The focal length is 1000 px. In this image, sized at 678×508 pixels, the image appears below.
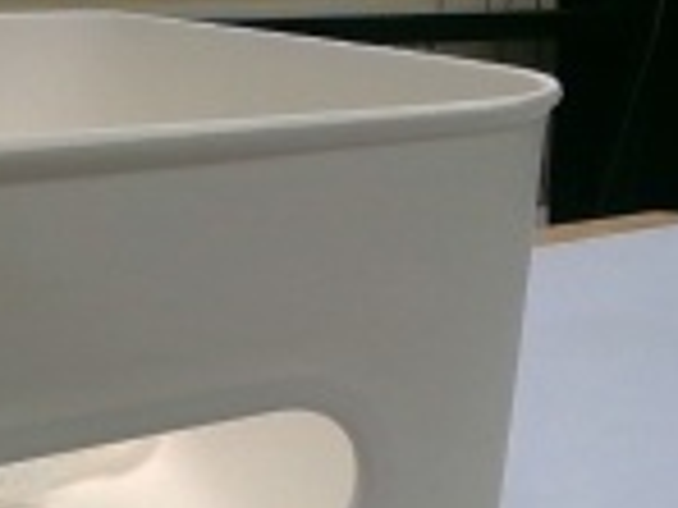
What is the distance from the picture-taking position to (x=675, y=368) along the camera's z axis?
1.432 feet

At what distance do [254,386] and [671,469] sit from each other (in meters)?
0.263

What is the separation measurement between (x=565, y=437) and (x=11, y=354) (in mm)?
294

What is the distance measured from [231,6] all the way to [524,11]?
47.9cm

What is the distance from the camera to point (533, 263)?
0.590m

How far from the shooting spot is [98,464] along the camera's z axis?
1.019ft

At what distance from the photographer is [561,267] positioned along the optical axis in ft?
1.918

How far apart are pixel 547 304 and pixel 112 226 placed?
0.430 m

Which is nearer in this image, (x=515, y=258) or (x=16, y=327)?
(x=16, y=327)

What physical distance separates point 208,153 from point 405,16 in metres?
1.507

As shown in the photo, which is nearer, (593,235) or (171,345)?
(171,345)

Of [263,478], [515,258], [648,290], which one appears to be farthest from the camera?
[648,290]

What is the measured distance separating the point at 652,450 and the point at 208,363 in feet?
0.914

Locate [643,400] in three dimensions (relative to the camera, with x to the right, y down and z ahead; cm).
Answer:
(12.1, 6.0, 40.3)

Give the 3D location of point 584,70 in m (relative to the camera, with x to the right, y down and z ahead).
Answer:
(0.386, -0.287, 1.643)

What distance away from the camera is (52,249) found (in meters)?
0.104

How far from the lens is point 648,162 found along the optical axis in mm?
1590

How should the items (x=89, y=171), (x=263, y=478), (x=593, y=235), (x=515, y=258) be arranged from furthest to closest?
(x=593, y=235), (x=263, y=478), (x=515, y=258), (x=89, y=171)

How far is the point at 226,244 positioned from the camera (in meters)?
0.115

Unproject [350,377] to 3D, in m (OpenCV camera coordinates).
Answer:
(0.001, 0.017, 0.131)

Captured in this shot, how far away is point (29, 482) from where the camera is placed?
301 millimetres

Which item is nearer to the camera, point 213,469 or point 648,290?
point 213,469

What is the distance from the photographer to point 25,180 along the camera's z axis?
100mm
